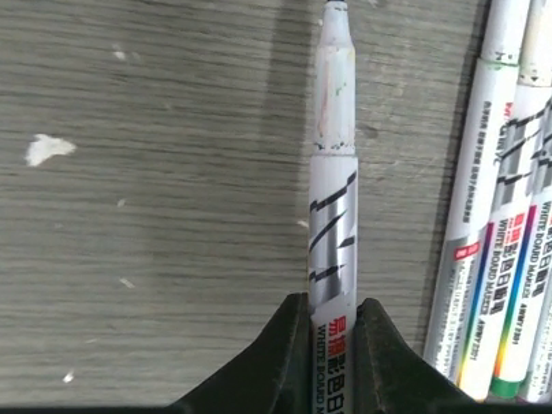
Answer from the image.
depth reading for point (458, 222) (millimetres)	150
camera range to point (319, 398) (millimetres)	119
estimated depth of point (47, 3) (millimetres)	128
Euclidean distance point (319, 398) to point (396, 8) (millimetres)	88
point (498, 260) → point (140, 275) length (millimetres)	94
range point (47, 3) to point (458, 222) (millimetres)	106
